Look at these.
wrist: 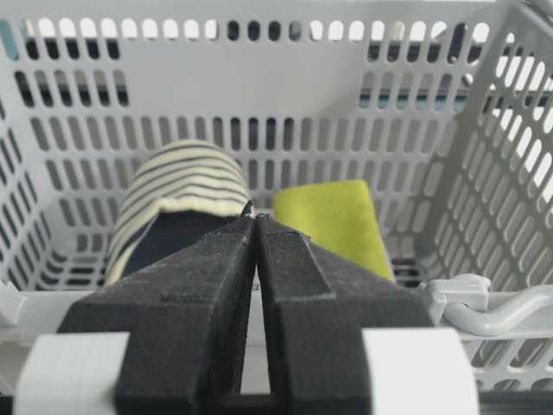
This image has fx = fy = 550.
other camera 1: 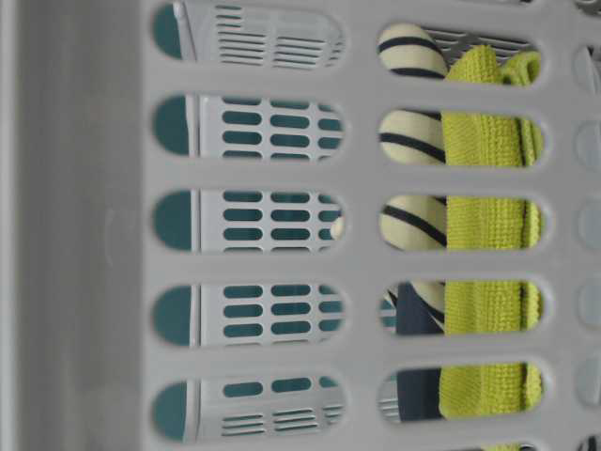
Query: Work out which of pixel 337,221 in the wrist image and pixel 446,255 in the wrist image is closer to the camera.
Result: Pixel 337,221 in the wrist image.
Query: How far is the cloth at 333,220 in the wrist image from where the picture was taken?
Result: Roughly 43.1 cm.
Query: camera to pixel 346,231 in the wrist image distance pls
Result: Roughly 42.2 cm.
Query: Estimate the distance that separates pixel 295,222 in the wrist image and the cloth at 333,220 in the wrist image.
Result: Roughly 2.9 cm.
